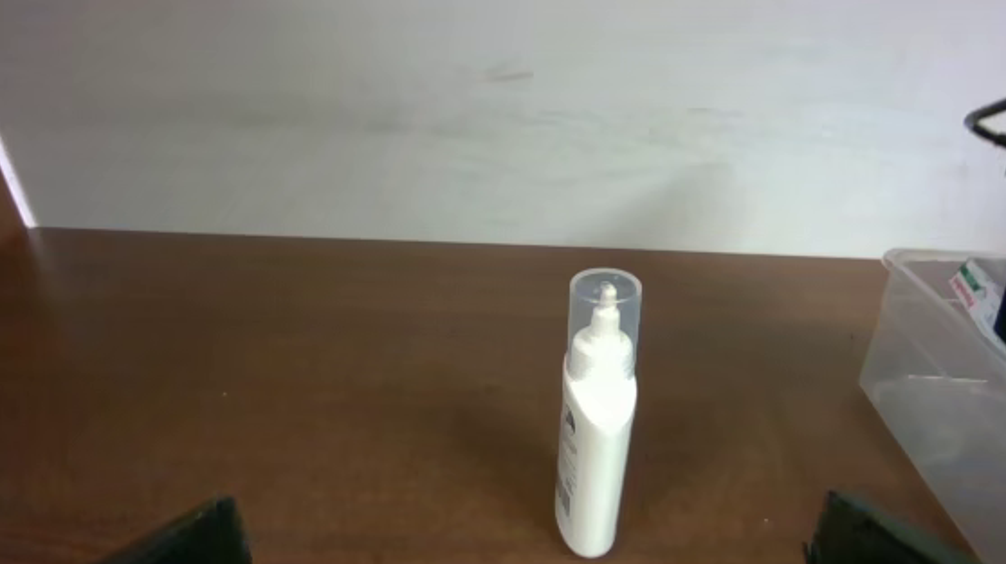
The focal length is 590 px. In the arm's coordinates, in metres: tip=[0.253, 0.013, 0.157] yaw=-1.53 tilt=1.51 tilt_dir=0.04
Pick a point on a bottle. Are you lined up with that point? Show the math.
Bottle: at (599, 382)
Going straight down, the gripper lands: below the image
Gap right in the image ≈ 0.029 m
Gap up in the image ≈ 0.134 m
Image right, in the arm's axes = (cos(yaw), sin(yaw)) = (cos(-1.53), sin(-1.53)) = (0.041, -0.999)
Image up, in the arm's axes = (-sin(yaw), cos(yaw)) = (0.999, 0.041)
Move = gap right × image right + gap up × image up = 0.029 × (0.041, -0.999) + 0.134 × (0.999, 0.041) = (0.135, -0.023) m
Goal = tip + move = (0.253, 0.013) + (0.135, -0.023) = (0.388, -0.010) m
Distance to move = √(0.135² + (-0.023)²) = 0.137 m
Lined up (within 0.02 m)? 0.137 ≥ 0.02, so no
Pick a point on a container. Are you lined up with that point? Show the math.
Container: at (999, 445)
Going straight down, the gripper lands: below the image
Gap right in the image ≈ 0.229 m
Gap up in the image ≈ 0.148 m
Image right, in the arm's axes = (cos(yaw), sin(yaw)) = (cos(-1.53), sin(-1.53)) = (0.041, -0.999)
Image up, in the arm's axes = (-sin(yaw), cos(yaw)) = (0.999, 0.041)
Move = gap right × image right + gap up × image up = 0.229 × (0.041, -0.999) + 0.148 × (0.999, 0.041) = (0.157, -0.223) m
Goal = tip + move = (0.253, 0.013) + (0.157, -0.223) = (0.410, -0.210) m
Distance to move = √(0.157² + (-0.223)²) = 0.273 m
Lined up (within 0.02 m)? 0.273 ≥ 0.02, so no
